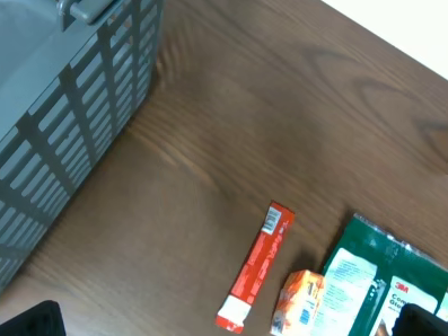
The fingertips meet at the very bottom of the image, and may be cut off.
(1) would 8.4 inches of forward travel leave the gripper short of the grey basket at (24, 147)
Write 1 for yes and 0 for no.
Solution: 0
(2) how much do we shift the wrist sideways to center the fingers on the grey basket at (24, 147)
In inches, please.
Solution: left by 4.9 inches
